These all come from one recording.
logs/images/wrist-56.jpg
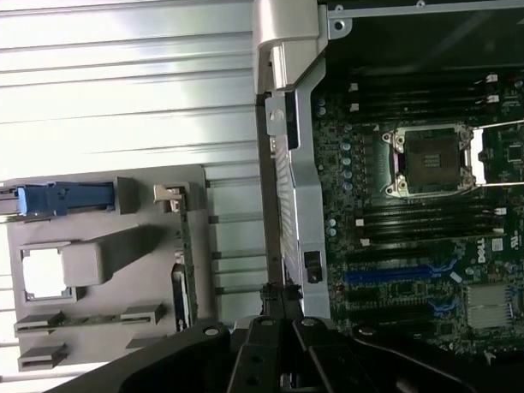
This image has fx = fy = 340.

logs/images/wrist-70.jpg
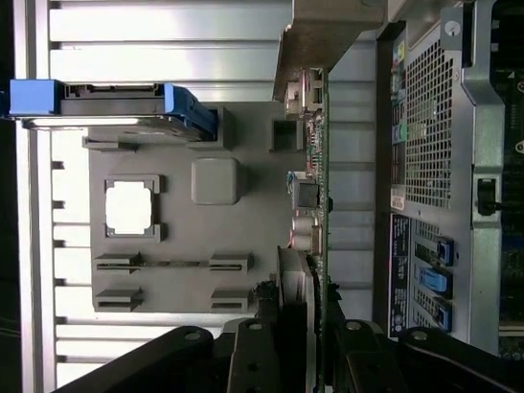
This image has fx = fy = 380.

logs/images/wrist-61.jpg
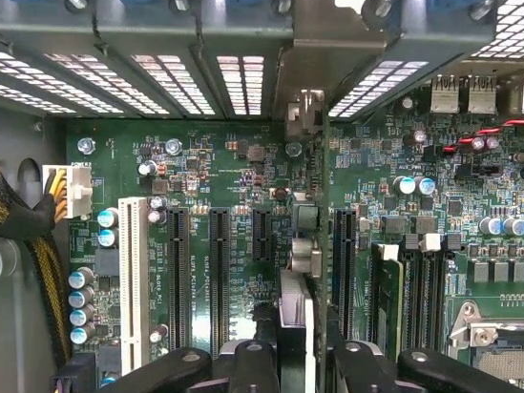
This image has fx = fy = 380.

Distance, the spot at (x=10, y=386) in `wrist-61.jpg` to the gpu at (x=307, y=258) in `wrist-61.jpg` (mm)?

134

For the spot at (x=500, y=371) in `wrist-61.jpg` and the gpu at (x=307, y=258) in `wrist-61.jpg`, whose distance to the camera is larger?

spot at (x=500, y=371) in `wrist-61.jpg`

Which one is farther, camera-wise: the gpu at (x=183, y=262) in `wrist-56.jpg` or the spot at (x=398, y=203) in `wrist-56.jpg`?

spot at (x=398, y=203) in `wrist-56.jpg`

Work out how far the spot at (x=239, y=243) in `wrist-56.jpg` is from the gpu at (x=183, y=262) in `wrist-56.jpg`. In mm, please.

94

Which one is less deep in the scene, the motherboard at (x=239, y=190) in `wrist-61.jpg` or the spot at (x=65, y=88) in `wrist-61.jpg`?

spot at (x=65, y=88) in `wrist-61.jpg`

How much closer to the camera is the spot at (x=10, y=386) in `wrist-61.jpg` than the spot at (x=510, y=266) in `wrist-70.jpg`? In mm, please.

192

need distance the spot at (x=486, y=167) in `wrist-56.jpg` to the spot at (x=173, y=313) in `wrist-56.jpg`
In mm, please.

373

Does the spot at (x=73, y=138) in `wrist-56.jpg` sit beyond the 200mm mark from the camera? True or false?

True

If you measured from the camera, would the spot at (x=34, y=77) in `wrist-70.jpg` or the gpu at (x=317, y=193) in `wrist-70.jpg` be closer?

gpu at (x=317, y=193) in `wrist-70.jpg`

